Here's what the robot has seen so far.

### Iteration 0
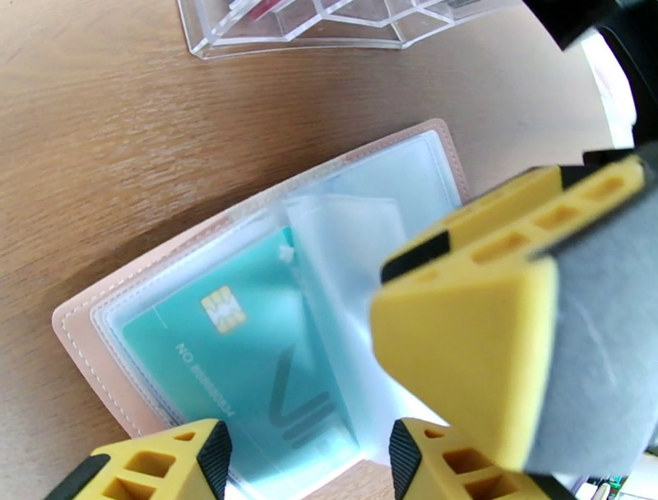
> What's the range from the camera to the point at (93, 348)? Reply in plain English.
The depth at the point at (93, 348) is 0.079 meters.

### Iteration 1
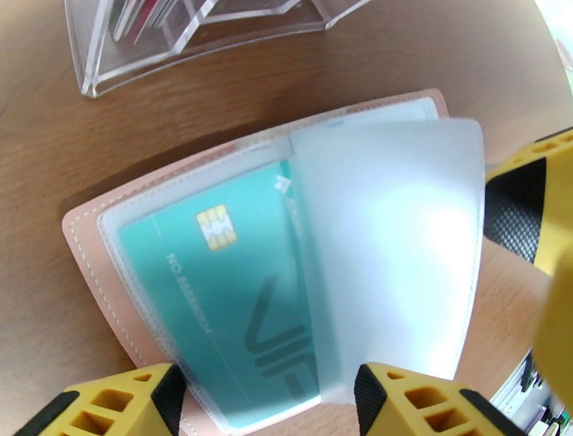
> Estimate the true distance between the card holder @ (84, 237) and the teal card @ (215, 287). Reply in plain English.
The estimated distance from the teal card @ (215, 287) to the card holder @ (84, 237) is 0.044 meters.

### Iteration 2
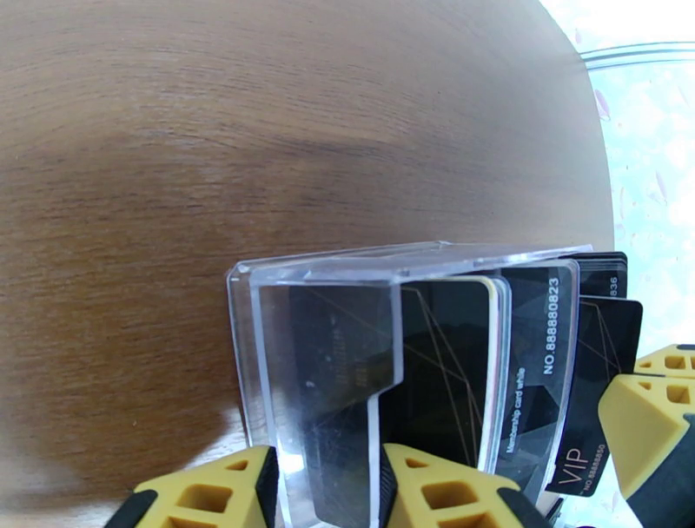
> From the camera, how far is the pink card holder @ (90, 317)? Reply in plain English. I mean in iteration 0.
Along the camera's viewing axis, the pink card holder @ (90, 317) is 0.079 meters out.

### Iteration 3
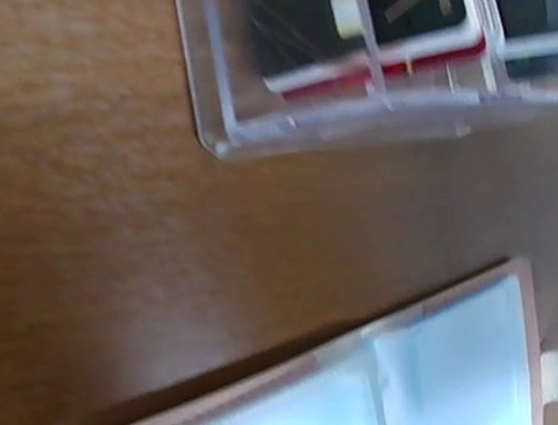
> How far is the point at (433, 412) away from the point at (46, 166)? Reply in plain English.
Measured in 3D, the distance from the point at (433, 412) to the point at (46, 166) is 0.131 meters.
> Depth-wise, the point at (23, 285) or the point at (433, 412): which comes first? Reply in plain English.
From the camera's viewpoint, the closer of the point at (23, 285) and the point at (433, 412) is the point at (23, 285).
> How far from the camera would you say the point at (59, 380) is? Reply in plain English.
Relative to the camera, the point at (59, 380) sits at a depth of 0.113 meters.
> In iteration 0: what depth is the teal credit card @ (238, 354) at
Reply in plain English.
Along the camera's viewing axis, the teal credit card @ (238, 354) is 0.096 meters out.

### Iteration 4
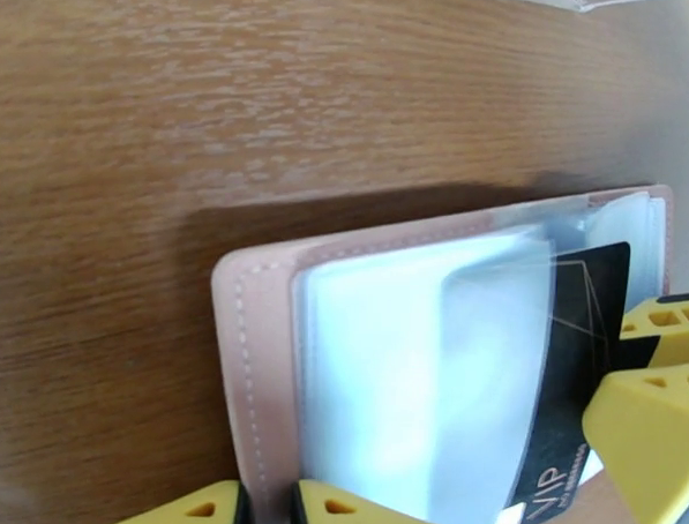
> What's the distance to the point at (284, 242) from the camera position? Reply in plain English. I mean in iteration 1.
In camera coordinates, the point at (284, 242) has a depth of 0.095 meters.
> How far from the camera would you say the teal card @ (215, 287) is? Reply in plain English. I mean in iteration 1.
The camera's distance to the teal card @ (215, 287) comes out to 0.090 meters.
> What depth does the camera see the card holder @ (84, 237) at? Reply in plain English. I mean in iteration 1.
In camera coordinates, the card holder @ (84, 237) has a depth of 0.080 meters.
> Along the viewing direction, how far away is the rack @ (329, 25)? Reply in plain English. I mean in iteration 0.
Measured from the camera, the rack @ (329, 25) is 0.110 meters away.
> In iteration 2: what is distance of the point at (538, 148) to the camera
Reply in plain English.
The z-distance from the camera to the point at (538, 148) is 0.217 meters.
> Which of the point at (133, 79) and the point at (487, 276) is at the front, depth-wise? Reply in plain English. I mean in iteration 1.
Of the point at (133, 79) and the point at (487, 276), the shallower in depth is the point at (133, 79).
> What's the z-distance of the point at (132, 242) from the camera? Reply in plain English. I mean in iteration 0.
Judging by eye, the point at (132, 242) is 0.085 meters from the camera.
